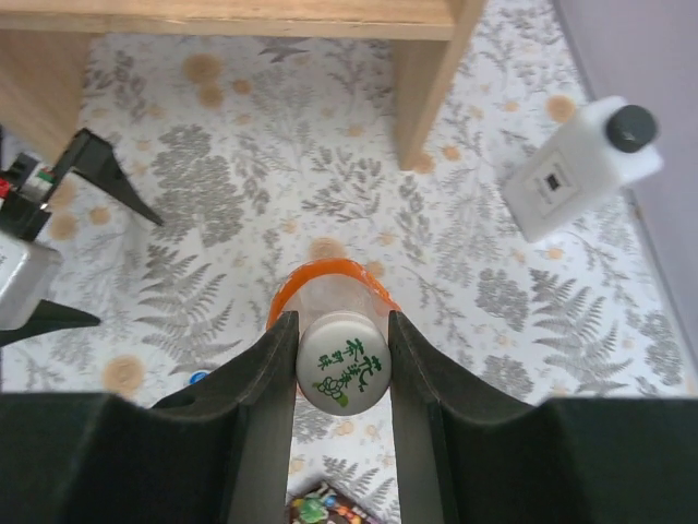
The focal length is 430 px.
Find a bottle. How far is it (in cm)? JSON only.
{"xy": [600, 152], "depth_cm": 34.3}
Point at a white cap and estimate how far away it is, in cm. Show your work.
Pixel: (343, 362)
Opposite edges: (343, 311), (343, 415)
Span in the image = 415 - 311 = 104 px
Real span ≈ 3.1 cm
Distance = focal length * real span / span in the image = 430 * 3.1 / 104 = 12.8 cm
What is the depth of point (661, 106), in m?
0.470
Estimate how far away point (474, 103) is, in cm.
53.2
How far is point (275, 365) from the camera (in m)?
0.097
